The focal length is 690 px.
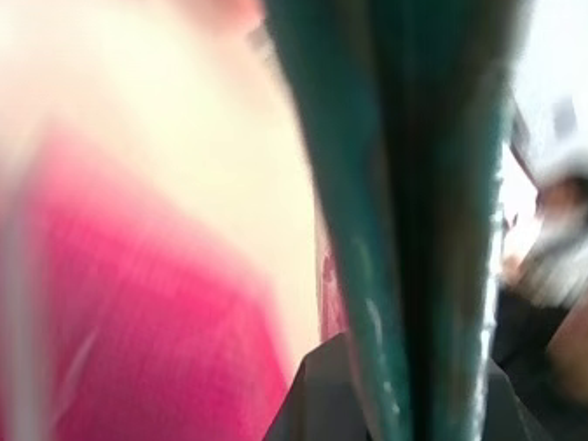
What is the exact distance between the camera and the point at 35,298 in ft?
0.67

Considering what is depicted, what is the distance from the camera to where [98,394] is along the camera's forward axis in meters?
0.19

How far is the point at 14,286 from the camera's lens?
0.677 feet

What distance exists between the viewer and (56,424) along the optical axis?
179mm

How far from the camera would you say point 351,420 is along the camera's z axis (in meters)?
0.07

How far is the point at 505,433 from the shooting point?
67mm

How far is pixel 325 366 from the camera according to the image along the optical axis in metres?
0.07

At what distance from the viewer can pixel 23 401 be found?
18.2 cm

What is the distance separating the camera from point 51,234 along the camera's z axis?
8.89 inches
